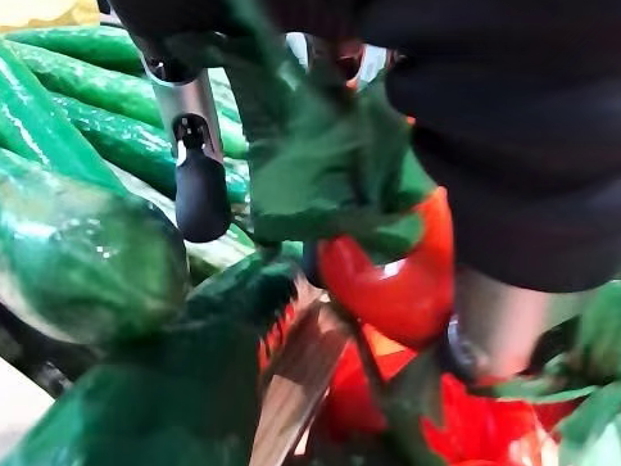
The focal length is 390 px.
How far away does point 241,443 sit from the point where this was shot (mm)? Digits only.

79

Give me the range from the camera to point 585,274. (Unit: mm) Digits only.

66

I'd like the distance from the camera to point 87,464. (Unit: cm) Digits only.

5.9

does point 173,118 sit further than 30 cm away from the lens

no

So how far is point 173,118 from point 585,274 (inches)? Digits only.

4.6

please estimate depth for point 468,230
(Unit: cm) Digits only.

7.0

